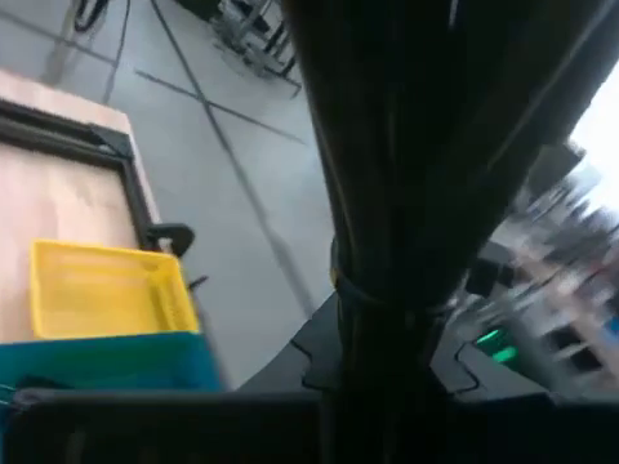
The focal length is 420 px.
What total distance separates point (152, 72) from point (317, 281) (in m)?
1.891

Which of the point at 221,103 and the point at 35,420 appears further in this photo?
the point at 221,103

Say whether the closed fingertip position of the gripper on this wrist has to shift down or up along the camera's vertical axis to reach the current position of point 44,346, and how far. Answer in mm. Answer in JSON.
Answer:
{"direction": "down", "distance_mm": 71}

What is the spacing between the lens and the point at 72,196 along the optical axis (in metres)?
0.555

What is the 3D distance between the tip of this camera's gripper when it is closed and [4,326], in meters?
0.414

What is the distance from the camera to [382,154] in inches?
2.15

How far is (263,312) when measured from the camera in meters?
1.956

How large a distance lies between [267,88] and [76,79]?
2.337 meters

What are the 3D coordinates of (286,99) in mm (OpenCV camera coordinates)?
(-234, -1402, 4474)

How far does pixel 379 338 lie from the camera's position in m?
0.067

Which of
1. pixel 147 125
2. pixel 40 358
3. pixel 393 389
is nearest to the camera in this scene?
pixel 393 389

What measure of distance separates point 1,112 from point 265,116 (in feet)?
10.921

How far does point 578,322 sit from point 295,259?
1.680 metres

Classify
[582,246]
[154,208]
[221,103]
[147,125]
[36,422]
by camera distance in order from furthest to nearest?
[221,103], [582,246], [147,125], [154,208], [36,422]

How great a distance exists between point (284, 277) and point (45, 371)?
190.0 centimetres

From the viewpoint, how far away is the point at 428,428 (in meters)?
0.065

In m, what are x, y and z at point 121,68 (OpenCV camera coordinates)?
(-1.206, -1.052, 2.740)

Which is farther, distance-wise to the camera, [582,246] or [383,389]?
[582,246]

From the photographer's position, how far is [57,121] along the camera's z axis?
611mm

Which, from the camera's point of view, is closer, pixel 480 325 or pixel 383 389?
pixel 383 389

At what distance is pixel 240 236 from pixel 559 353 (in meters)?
1.992

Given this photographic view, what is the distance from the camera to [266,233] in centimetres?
244.1

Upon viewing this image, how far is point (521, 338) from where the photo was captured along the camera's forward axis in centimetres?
239.0

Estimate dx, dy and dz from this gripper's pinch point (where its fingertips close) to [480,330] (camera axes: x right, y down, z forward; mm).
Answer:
(1117, 633, 2619)

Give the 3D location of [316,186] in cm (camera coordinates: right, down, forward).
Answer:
(6.1, -36.9, 340.0)

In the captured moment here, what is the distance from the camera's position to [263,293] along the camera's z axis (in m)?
2.049

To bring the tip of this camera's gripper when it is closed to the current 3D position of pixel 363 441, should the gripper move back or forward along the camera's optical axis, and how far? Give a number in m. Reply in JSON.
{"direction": "back", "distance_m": 0.036}
